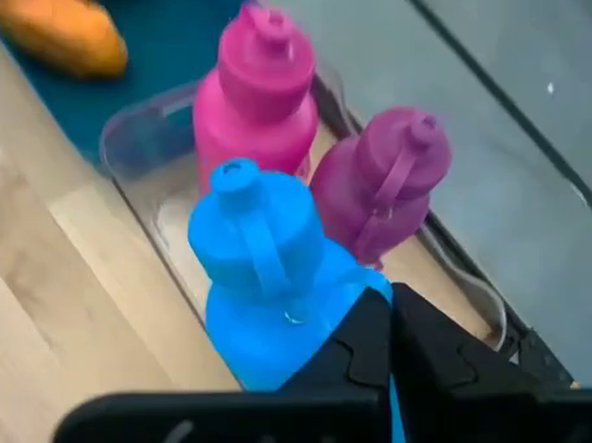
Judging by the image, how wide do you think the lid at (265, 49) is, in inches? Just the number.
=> 1.9
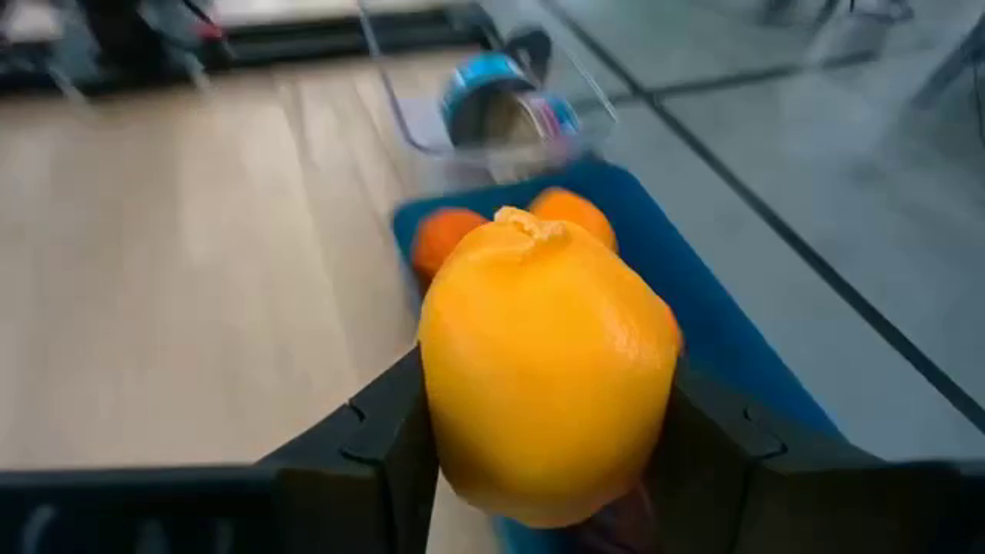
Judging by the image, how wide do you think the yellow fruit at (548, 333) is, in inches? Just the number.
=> 1.7
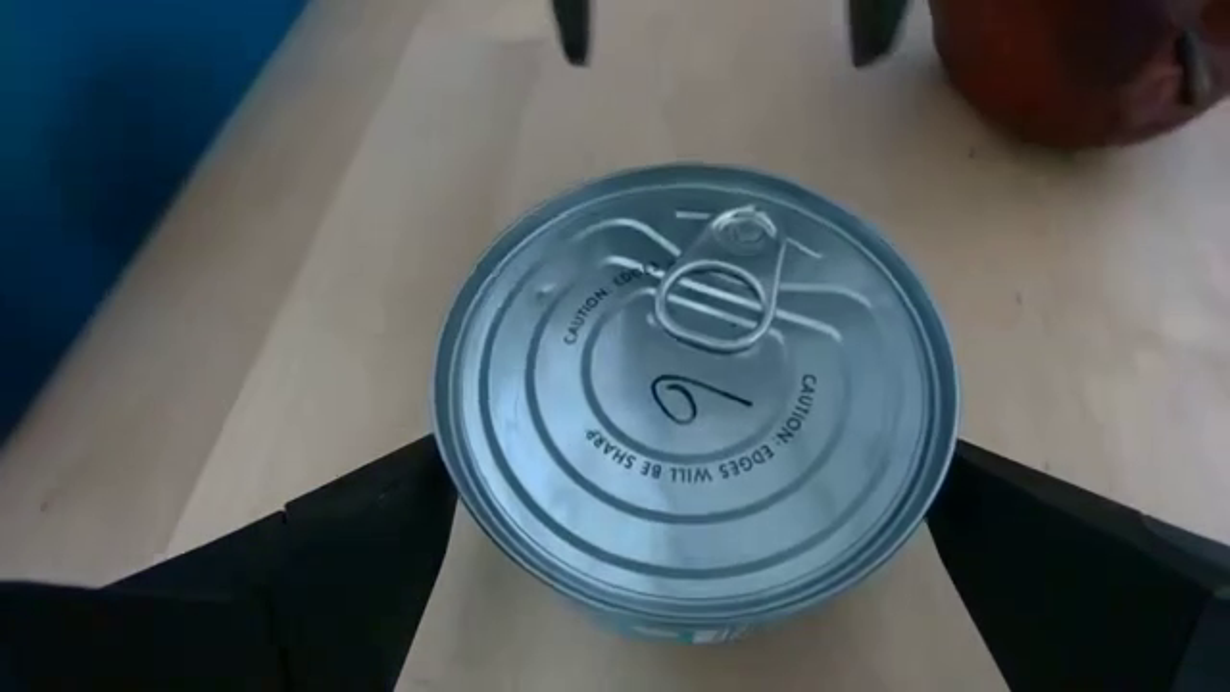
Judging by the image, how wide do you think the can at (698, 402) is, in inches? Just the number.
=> 2.8
